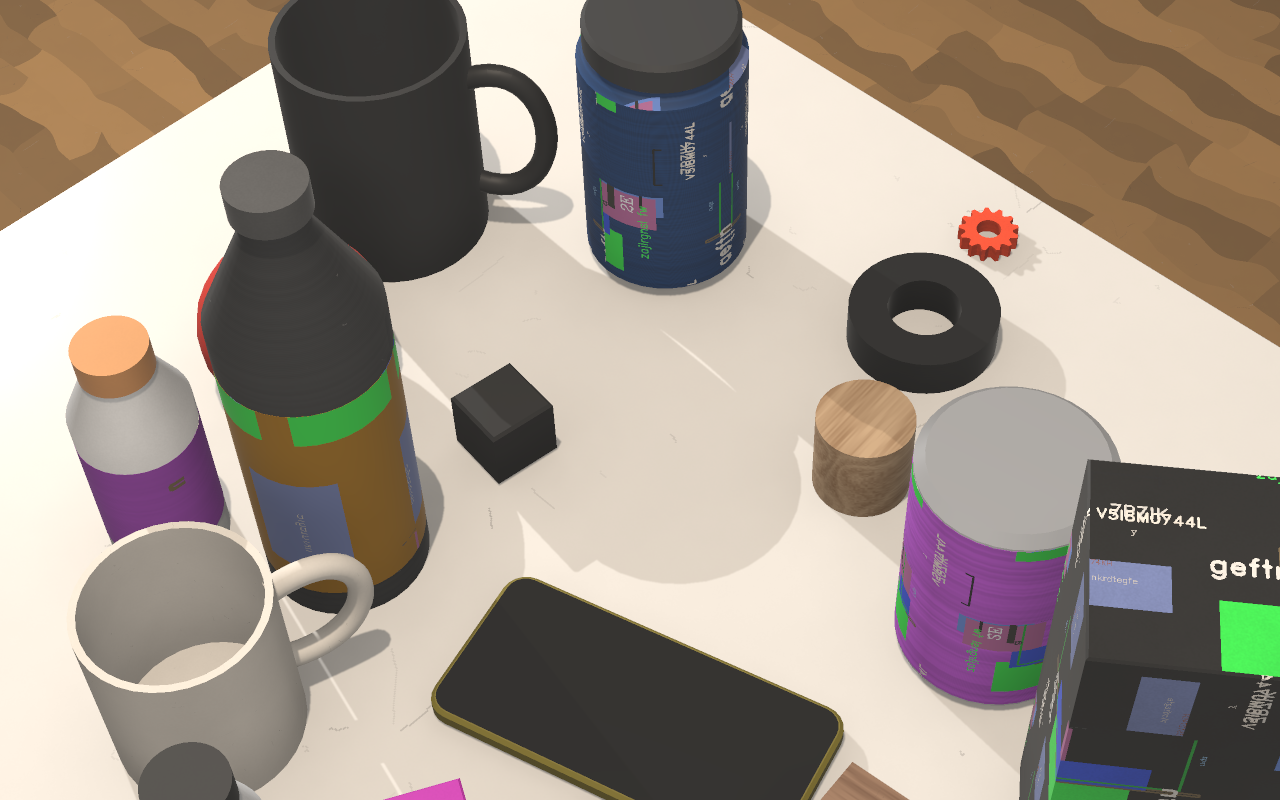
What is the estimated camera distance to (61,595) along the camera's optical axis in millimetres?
855

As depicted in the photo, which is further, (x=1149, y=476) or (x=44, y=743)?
(x=44, y=743)

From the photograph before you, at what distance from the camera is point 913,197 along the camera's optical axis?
3.233 ft

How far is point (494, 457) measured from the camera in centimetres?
87.0

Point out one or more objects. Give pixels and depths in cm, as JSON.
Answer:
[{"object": "can", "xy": [991, 538], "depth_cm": 72.8}, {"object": "cube", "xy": [504, 423], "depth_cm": 86.6}]

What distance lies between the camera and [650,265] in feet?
3.065

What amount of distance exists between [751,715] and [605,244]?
24.3cm

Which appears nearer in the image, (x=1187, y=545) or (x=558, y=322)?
(x=1187, y=545)

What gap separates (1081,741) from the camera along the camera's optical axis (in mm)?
635

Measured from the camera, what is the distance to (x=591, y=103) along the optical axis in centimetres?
88.0

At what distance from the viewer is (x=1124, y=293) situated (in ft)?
3.094

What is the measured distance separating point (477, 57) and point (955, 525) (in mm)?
434

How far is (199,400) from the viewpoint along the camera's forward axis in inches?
36.16

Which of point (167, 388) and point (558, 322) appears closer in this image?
point (167, 388)

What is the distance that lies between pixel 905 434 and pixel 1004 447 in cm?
9.8

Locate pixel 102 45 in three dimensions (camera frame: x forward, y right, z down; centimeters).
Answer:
(219.0, -55.9, -36.9)

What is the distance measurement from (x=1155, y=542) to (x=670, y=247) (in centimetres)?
34.7

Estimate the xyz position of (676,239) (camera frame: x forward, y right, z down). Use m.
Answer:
(0.921, 0.016, -0.070)
